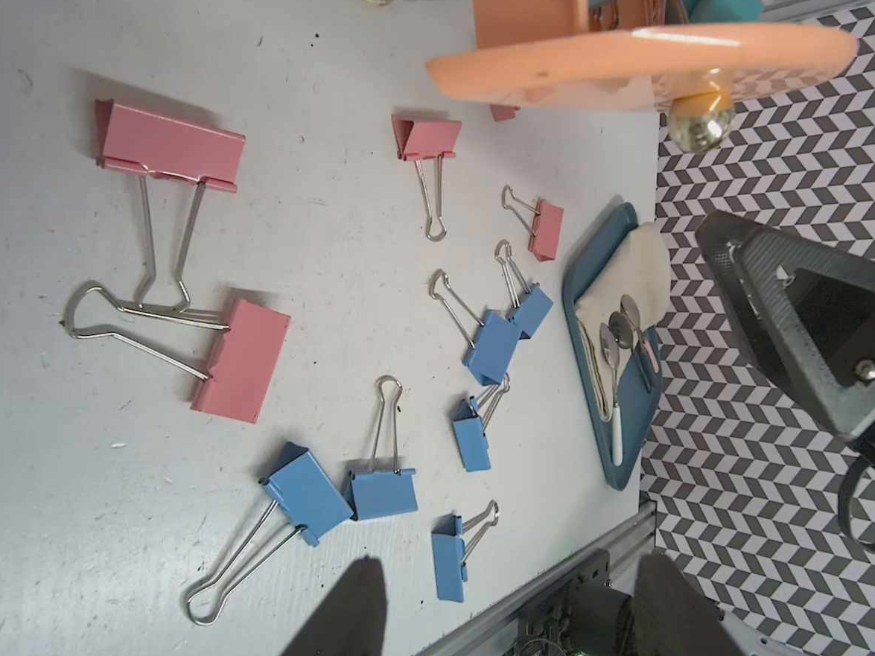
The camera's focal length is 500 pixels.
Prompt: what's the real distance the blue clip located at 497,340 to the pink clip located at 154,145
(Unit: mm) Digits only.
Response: 290

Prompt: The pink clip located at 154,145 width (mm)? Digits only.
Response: 24

